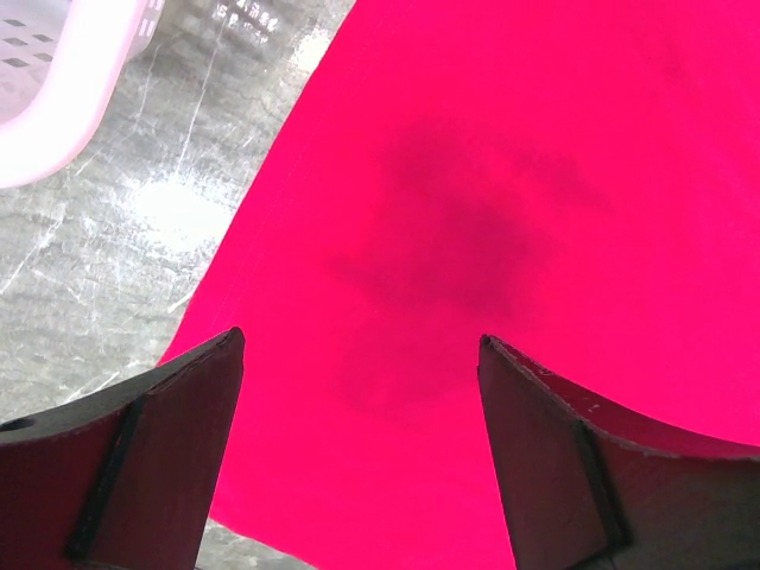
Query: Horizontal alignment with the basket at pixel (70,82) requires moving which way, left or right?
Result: For the basket at pixel (70,82), it's left.
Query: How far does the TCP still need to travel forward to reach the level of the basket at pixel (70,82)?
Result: That'd be 2.2 centimetres.
